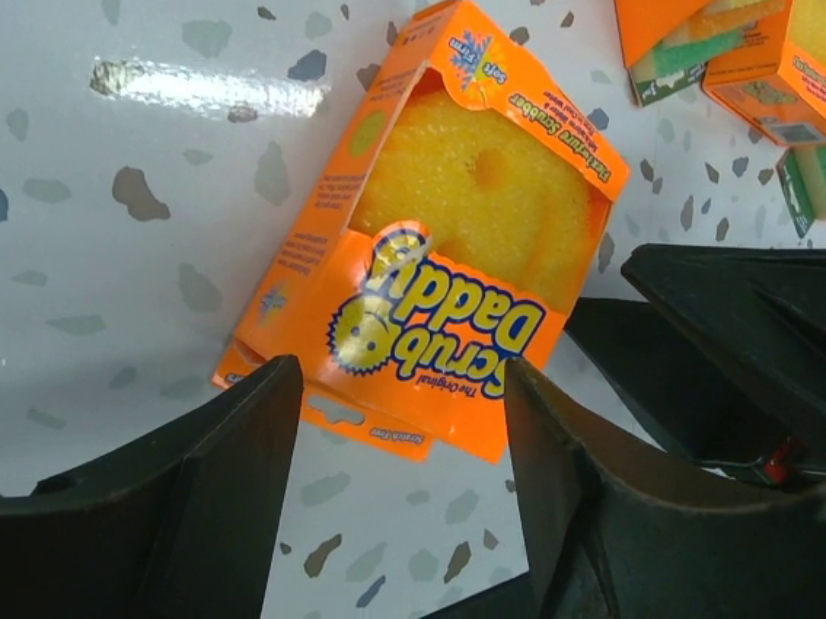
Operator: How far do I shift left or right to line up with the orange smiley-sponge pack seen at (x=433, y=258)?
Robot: right: 0.4in
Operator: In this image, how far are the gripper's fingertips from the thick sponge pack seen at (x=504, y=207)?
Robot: 3.2in
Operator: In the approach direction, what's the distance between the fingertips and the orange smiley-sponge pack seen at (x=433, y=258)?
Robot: 1.9in
